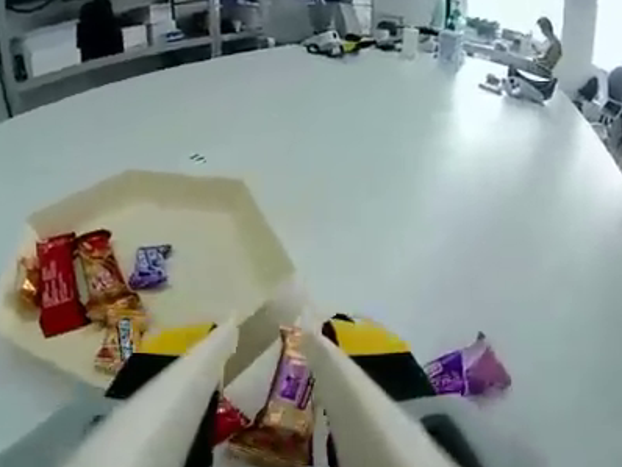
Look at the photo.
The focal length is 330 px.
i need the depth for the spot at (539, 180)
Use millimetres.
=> 354
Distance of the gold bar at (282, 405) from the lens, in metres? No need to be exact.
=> 0.13
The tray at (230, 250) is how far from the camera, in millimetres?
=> 230
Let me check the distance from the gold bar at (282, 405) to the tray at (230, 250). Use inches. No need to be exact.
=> 5
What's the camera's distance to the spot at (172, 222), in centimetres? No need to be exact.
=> 25
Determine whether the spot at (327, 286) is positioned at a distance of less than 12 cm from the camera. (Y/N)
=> N
